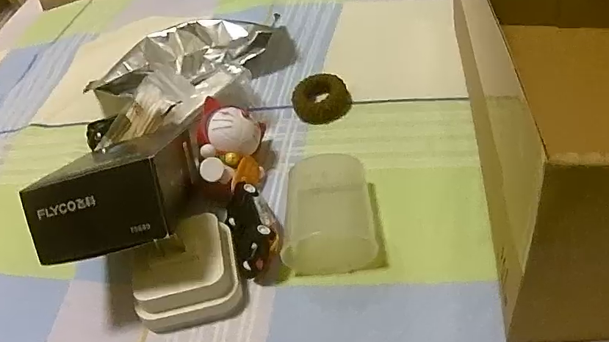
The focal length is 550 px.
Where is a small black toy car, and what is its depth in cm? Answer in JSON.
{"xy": [251, 233], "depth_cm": 32.1}
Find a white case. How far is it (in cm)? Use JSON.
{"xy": [189, 277], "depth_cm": 30.0}
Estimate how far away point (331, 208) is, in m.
0.327
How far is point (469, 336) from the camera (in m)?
0.284
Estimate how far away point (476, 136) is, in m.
0.378
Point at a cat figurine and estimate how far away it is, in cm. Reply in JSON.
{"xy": [232, 136], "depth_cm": 36.6}
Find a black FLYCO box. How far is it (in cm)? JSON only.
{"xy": [104, 209], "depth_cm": 26.4}
